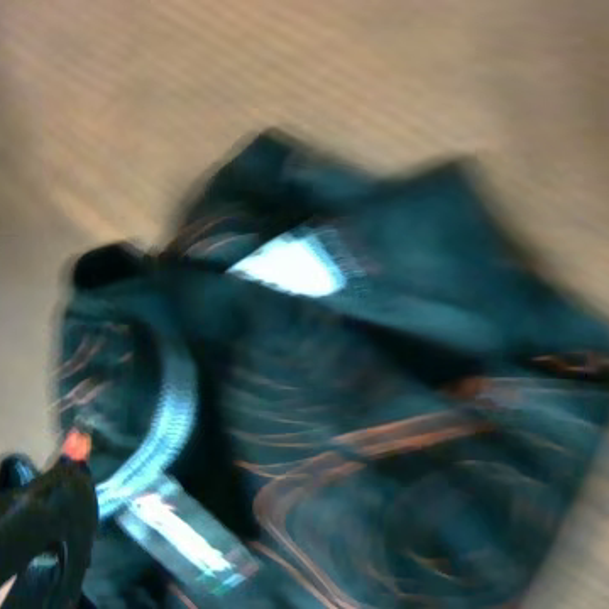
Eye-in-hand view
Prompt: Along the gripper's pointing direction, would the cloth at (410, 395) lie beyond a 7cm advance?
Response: Yes

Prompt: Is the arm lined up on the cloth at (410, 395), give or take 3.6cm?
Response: No

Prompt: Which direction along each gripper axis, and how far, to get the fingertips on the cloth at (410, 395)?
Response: Right by 1.9cm / down by 5.6cm / forward by 11.5cm

